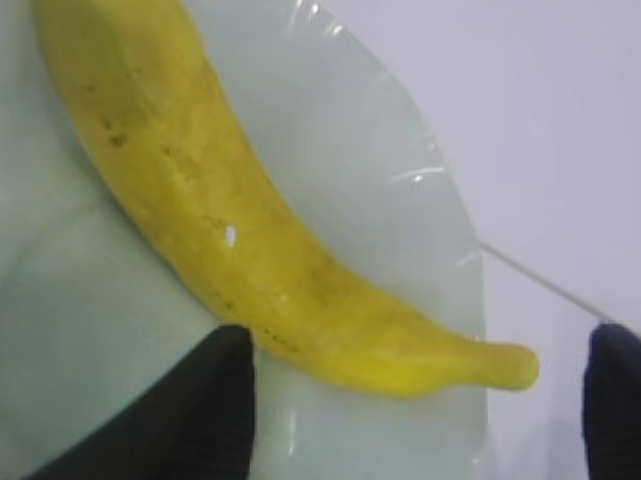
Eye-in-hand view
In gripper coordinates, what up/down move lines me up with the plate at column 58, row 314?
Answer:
It's 3.8 cm down in the gripper's frame.
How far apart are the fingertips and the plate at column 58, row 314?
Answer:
The plate is 13.8 cm away.
